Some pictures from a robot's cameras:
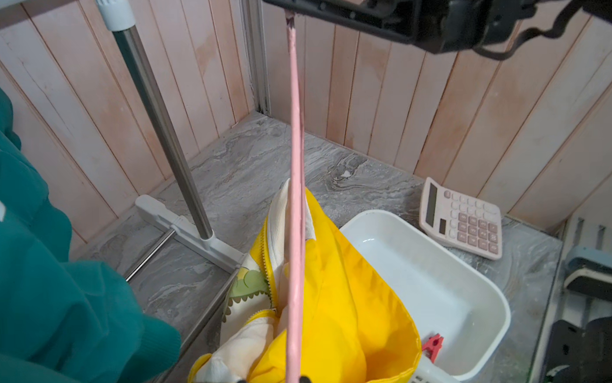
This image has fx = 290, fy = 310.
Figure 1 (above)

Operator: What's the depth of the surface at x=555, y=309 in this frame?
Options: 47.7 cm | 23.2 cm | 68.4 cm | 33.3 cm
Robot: 47.7 cm
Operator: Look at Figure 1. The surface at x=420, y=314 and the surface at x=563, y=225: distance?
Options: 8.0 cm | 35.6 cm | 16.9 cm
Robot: 35.6 cm
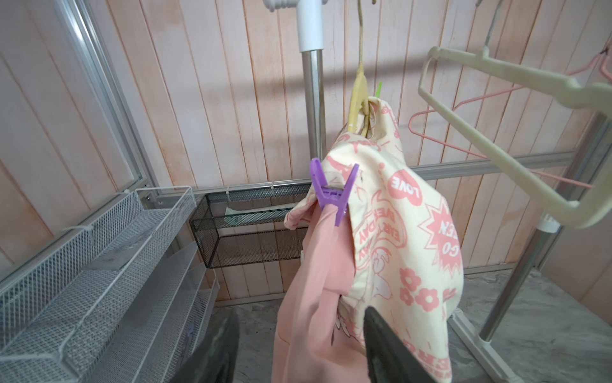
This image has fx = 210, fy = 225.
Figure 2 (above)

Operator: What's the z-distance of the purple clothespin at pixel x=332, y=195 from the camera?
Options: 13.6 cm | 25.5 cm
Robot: 13.6 cm
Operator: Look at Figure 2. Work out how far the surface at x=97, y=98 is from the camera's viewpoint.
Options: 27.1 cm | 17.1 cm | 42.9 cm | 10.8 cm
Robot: 42.9 cm
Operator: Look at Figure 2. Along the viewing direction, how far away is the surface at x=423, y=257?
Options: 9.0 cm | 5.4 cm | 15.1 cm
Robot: 15.1 cm
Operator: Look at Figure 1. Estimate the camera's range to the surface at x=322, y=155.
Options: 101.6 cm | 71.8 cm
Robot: 71.8 cm
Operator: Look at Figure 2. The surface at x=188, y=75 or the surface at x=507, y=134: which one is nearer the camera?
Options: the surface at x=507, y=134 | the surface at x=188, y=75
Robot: the surface at x=188, y=75
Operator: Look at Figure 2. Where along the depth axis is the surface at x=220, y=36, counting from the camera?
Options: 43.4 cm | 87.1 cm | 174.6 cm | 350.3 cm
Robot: 43.4 cm
